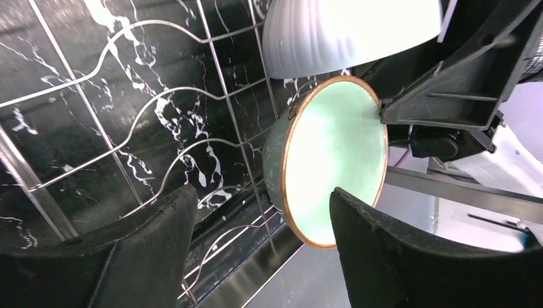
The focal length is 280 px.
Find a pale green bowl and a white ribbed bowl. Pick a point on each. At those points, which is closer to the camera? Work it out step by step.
Pale green bowl: pixel (326, 142), depth ≈ 22.6 cm
White ribbed bowl: pixel (326, 35), depth ≈ 15.0 cm
Comparison: 15.0 < 22.6
Closer: white ribbed bowl
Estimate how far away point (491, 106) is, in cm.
20.4
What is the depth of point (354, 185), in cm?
23.3
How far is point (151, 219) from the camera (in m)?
0.093
